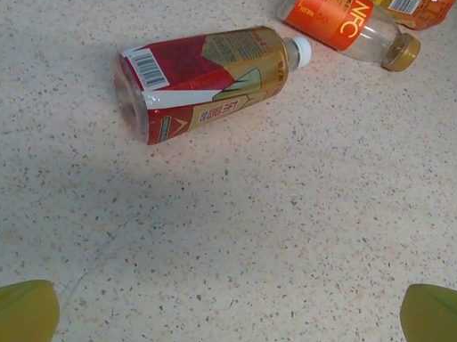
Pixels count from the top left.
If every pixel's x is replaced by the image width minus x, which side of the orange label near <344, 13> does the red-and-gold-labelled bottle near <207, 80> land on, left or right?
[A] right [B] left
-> A
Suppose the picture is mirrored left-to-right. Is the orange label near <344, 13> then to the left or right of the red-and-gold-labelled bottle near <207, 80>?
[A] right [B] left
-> B
